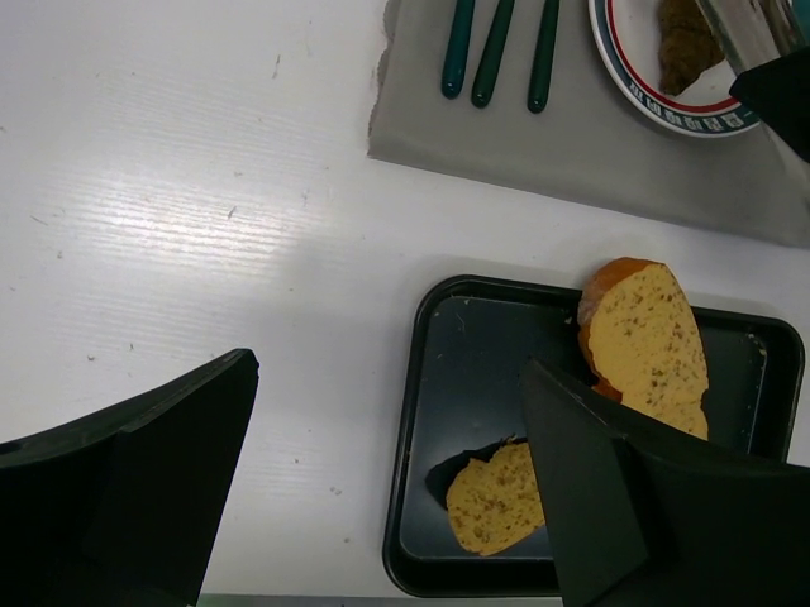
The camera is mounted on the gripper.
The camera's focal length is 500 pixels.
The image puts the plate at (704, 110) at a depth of 37.9 cm.
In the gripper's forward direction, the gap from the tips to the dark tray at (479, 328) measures 14.6 cm.
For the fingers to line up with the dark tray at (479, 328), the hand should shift 6.1 cm right.
